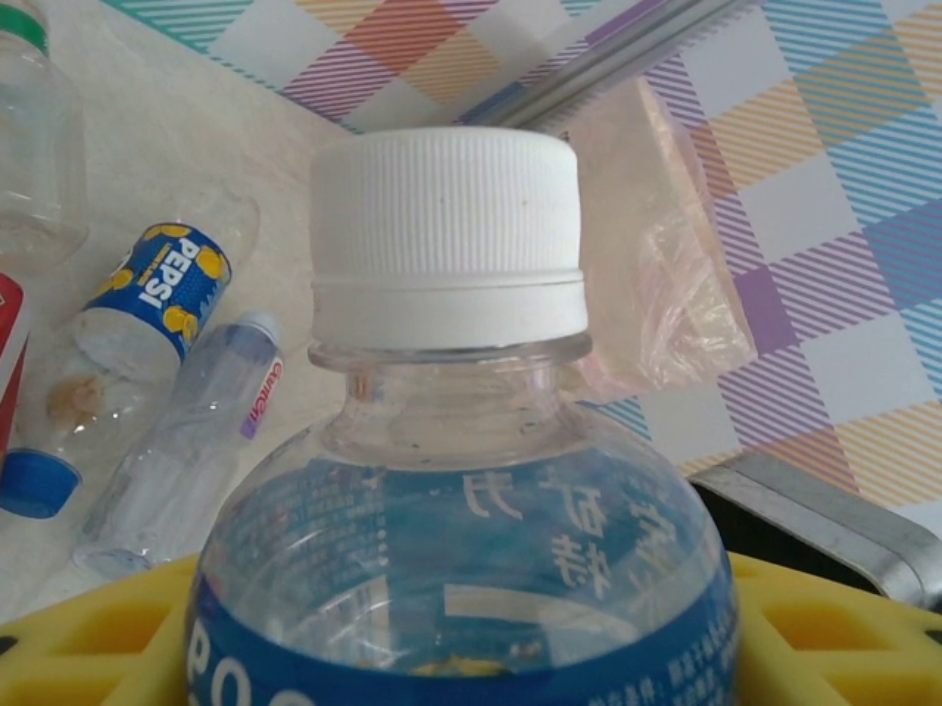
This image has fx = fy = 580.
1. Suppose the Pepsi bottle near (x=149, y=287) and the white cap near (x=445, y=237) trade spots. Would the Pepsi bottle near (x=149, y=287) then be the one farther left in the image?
No
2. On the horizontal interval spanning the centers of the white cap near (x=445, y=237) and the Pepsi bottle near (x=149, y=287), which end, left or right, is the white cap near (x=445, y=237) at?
Right
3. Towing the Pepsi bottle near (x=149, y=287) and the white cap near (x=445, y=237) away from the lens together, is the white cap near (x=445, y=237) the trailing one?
Yes
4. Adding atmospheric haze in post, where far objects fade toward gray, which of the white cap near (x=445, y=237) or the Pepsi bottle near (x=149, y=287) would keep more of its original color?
The white cap
